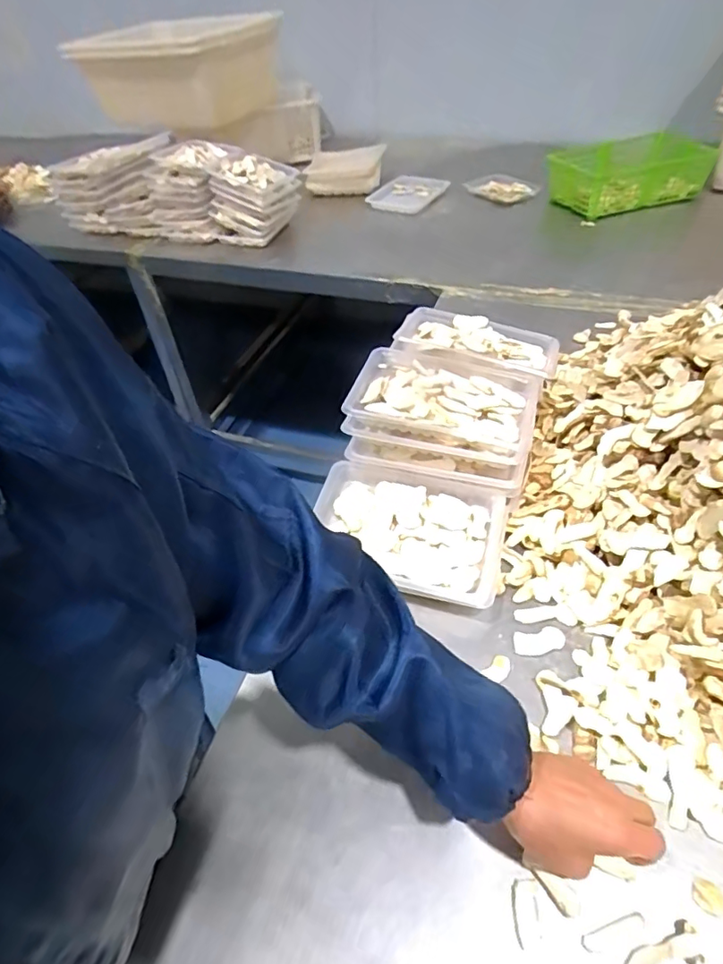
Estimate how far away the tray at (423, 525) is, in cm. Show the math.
Endpoints: (314, 508), (501, 553)
Real size ≈ 22.1 cm
Size in pixels = √((501 - 314)² + (553 - 508)²) = 192 px
Focal length ≈ 540 px
Distance from the camera = focal length · real size / size in pixels = 540 · 22.1 / 192 = 62.2 cm
